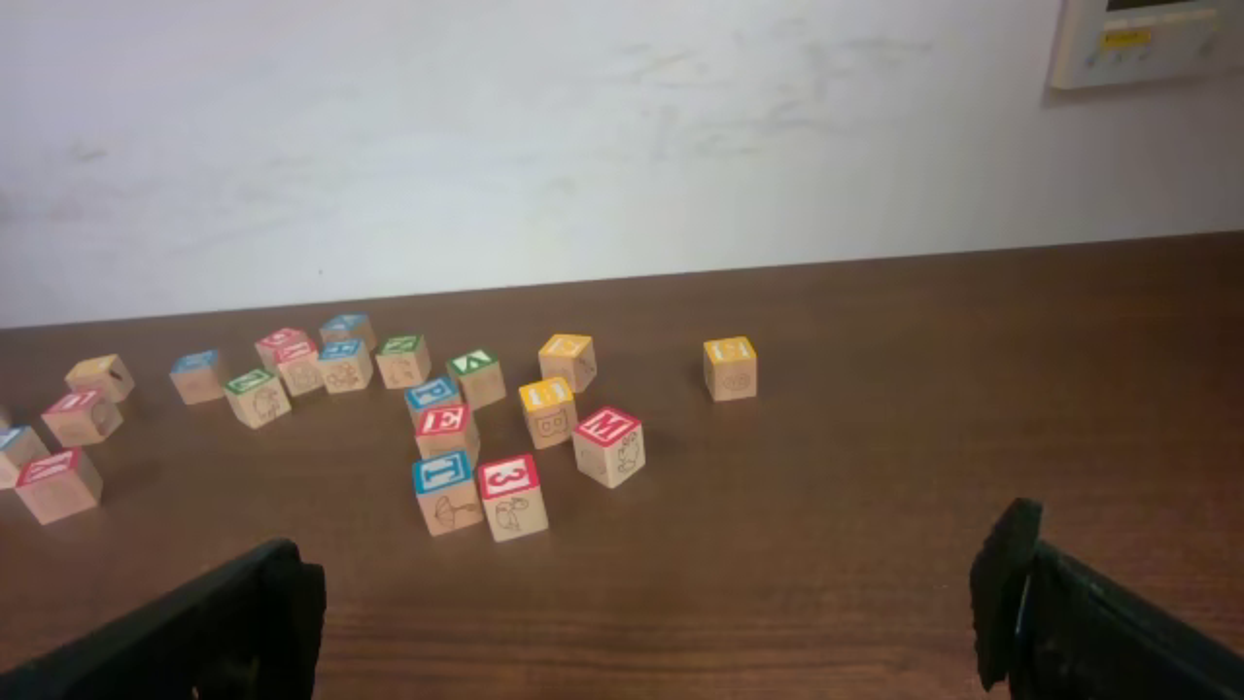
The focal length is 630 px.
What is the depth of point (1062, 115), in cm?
53.1
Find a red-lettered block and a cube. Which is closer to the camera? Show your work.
Red-lettered block: pixel (512, 494), depth ~ 33.0 cm
Cube: pixel (731, 378), depth ~ 42.4 cm
Comparison: 33.0 < 42.4
Closer to the camera: red-lettered block
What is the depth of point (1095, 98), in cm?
52.3
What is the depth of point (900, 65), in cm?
51.9
